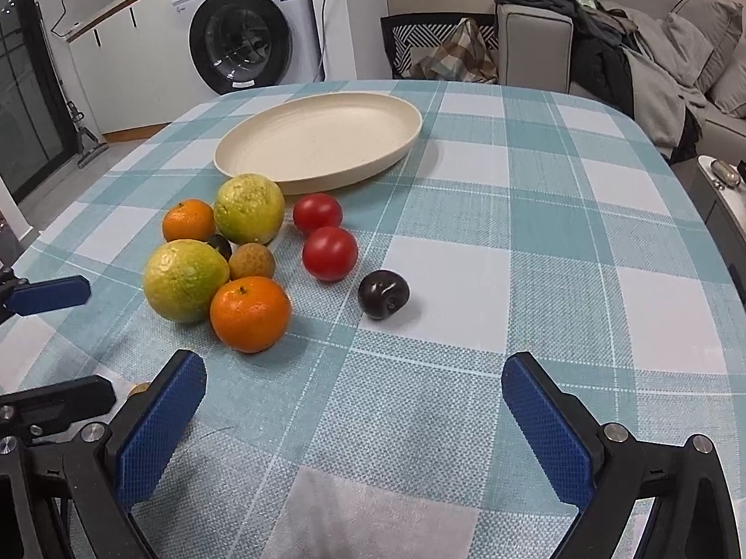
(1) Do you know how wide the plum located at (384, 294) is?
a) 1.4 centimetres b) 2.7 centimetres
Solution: b
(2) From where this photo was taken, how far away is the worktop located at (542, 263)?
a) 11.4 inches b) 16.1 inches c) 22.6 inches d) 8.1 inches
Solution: d
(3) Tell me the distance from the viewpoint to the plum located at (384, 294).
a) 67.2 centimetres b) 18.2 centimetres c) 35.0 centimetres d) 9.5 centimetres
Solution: b
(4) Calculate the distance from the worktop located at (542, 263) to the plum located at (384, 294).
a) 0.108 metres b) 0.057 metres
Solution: a
